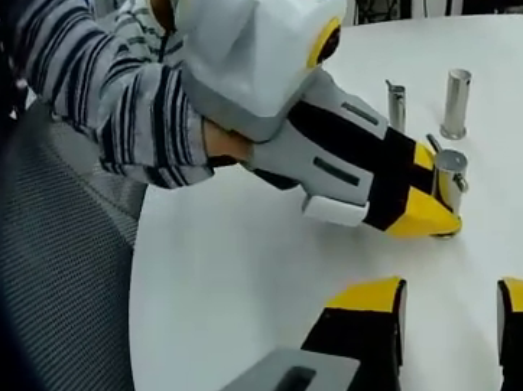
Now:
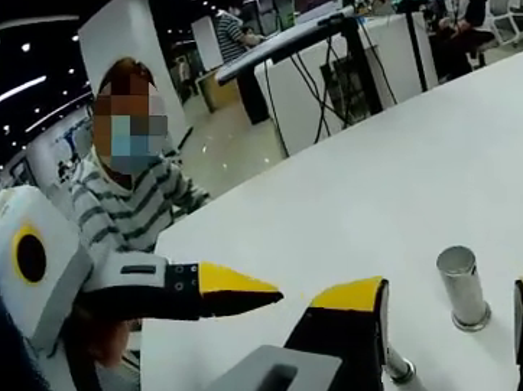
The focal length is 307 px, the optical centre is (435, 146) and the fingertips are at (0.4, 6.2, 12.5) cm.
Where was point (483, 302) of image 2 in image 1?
[463, 122]
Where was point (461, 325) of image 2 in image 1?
[446, 134]
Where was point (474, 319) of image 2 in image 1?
[455, 130]
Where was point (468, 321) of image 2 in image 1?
[451, 130]
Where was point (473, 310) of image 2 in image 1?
[455, 125]
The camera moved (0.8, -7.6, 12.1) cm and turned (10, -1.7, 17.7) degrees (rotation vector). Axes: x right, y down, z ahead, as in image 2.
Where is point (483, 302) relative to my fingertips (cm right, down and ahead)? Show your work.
In image 1: (463, 122)
Lens distortion: too large to triangulate
Depth by eye: about 16.2 cm
Right of the camera: about 2.8 cm
Down from the camera: about 9.1 cm
Offset = (right, down, depth) - fingertips = (2.8, 9.1, 16.2) - (0.4, 6.2, 12.5) = (2.4, 2.9, 3.7) cm
Between the fingers? no
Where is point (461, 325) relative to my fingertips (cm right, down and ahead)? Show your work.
In image 1: (446, 134)
Lens distortion: too large to triangulate
Depth by eye: about 16.7 cm
Right of the camera: about 1.6 cm
Down from the camera: about 11.1 cm
Offset = (right, down, depth) - fingertips = (1.6, 11.1, 16.7) - (0.4, 6.2, 12.5) = (1.2, 4.9, 4.2) cm
Between the fingers? no
